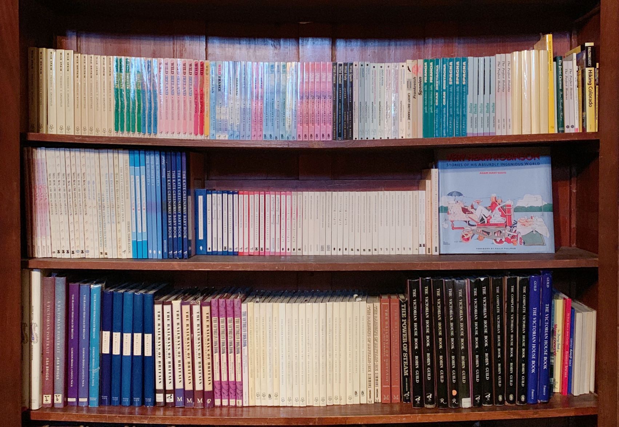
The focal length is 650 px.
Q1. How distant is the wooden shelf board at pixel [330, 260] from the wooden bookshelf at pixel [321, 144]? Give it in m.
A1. about 0.25 m

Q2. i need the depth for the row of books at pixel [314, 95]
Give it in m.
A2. about 1.44 m

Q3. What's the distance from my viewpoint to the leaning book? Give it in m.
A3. about 1.47 m

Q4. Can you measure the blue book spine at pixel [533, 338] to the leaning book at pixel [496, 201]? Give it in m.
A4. about 0.31 m

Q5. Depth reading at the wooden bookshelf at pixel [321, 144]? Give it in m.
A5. about 1.39 m

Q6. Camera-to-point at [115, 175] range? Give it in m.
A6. about 1.42 m

